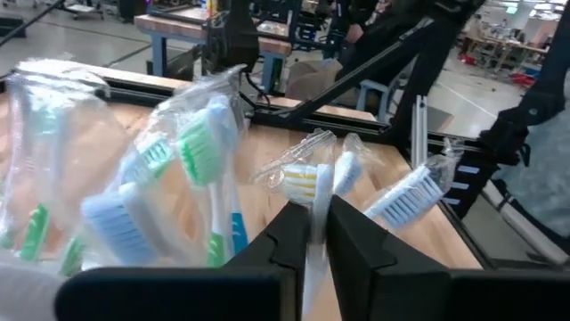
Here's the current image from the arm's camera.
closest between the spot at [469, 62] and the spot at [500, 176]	spot at [500, 176]
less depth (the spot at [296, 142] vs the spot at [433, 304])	spot at [433, 304]
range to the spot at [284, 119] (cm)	57.2
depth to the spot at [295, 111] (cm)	57.0
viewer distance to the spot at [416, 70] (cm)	52.7
